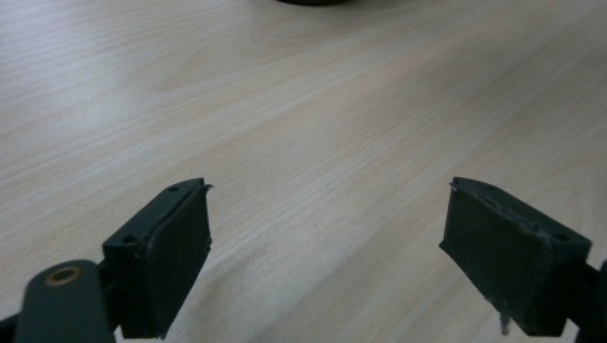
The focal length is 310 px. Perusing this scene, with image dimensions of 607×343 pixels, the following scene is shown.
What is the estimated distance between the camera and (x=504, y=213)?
7.3cm

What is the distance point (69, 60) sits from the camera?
0.580ft

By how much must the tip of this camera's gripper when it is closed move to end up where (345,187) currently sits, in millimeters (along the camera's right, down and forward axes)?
(10, 0, 30)

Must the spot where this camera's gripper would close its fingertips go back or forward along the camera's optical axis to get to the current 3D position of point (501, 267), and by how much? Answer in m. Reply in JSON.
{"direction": "back", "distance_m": 0.040}

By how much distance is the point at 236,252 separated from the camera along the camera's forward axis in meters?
0.120

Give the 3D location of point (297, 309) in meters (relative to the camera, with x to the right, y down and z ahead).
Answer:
(-0.002, 0.049, 0.110)

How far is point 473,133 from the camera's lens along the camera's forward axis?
0.175 m

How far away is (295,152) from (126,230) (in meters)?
0.096

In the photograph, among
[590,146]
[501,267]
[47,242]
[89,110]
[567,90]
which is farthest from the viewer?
[567,90]

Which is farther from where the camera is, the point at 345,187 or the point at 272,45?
the point at 272,45

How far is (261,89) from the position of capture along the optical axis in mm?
179

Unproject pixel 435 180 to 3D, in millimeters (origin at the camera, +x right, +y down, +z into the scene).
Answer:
(65, 4, 151)

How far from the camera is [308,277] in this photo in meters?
0.117

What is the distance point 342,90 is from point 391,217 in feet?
0.281

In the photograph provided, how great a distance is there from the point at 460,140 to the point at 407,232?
0.070 meters

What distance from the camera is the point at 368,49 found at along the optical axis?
0.706 feet

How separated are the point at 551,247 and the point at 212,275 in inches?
3.95

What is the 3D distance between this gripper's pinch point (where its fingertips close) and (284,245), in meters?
0.029

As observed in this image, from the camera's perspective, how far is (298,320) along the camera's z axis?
0.107m

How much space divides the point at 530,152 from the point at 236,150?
15.9 cm

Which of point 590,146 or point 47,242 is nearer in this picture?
point 47,242

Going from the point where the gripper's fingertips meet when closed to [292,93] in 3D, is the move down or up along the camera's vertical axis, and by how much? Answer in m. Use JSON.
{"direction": "up", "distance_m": 0.053}

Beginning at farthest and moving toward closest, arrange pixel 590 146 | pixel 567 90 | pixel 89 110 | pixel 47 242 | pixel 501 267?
pixel 567 90, pixel 590 146, pixel 89 110, pixel 47 242, pixel 501 267

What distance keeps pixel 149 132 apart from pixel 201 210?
84mm

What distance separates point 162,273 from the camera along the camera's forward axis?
67mm

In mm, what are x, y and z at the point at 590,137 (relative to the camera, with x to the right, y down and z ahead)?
(170, -20, 183)
